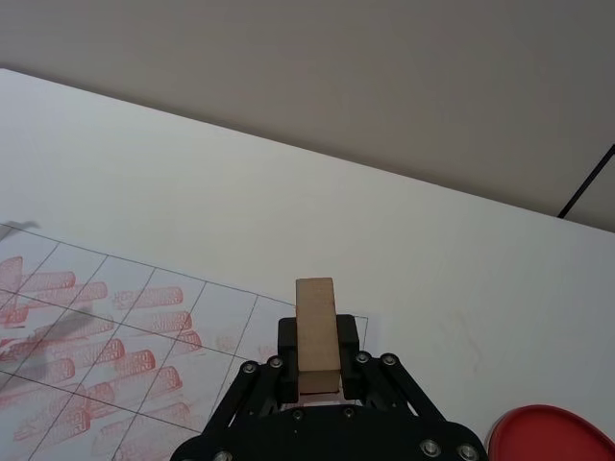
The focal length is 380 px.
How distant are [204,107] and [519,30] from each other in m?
0.257

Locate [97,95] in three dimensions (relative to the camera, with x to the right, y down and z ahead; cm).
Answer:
(-19.7, -12.8, 35.5)

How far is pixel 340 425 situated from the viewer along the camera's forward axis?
10.7 centimetres

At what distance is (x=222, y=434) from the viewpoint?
105 mm

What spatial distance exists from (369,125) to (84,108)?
0.842 feet

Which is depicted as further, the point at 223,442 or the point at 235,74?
the point at 235,74

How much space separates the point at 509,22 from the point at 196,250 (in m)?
0.244

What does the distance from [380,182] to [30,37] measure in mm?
361

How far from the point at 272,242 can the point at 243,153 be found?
99mm

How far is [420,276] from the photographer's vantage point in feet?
0.844

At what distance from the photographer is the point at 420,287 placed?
25.1cm

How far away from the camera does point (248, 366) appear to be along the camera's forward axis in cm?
14.9

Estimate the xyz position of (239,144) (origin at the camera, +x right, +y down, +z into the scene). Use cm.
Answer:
(-5.7, -7.5, 32.9)

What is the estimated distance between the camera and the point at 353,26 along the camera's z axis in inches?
10.32

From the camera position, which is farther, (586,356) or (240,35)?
(240,35)

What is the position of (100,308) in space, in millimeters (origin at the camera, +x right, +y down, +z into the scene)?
(-119, 45, 218)

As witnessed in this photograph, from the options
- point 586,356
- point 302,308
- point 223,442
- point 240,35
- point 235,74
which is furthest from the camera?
point 235,74

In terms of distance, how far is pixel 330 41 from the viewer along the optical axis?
275mm

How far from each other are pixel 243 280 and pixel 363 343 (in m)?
0.083

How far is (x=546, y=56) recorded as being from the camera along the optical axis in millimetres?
236

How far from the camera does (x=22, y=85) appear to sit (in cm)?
35.7

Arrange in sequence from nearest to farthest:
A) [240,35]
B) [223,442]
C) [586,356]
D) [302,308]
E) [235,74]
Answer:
1. [223,442]
2. [302,308]
3. [586,356]
4. [240,35]
5. [235,74]
